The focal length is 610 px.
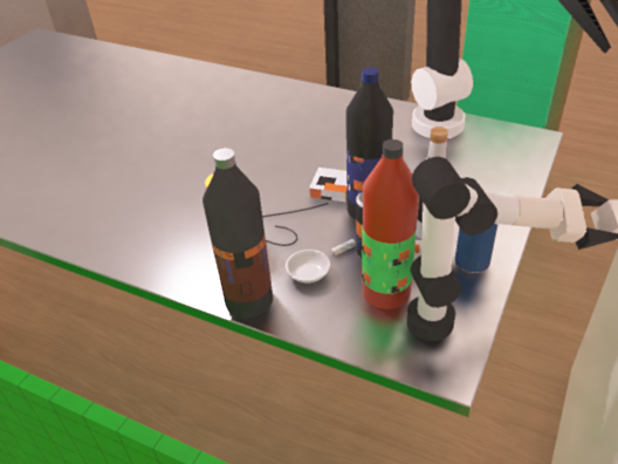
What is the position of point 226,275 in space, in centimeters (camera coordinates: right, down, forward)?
(-13.5, 7.2, 101.2)

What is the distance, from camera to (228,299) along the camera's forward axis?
105.5 cm

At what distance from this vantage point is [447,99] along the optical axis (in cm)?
140.4

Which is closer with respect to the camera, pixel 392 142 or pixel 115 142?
pixel 392 142

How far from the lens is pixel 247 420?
1.88 meters

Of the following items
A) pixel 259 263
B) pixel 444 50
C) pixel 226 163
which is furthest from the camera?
pixel 444 50

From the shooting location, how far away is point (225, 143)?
1.49m

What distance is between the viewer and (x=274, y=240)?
1.22 meters

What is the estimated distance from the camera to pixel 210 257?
1.19 meters

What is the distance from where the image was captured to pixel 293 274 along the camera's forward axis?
1133 mm

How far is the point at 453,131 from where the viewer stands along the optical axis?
1.45 metres

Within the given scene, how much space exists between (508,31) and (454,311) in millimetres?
1387

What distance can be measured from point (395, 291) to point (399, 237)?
0.12 meters

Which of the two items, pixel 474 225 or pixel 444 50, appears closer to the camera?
pixel 474 225

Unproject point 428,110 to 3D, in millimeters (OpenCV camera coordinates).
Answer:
(285, -288, 1453)

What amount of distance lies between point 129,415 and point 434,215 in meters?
1.43

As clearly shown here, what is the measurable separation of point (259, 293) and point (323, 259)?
0.16 meters

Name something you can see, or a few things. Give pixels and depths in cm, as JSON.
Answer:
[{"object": "bowl", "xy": [307, 265], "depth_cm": 115.7}, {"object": "bottle", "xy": [238, 238], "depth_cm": 95.1}]
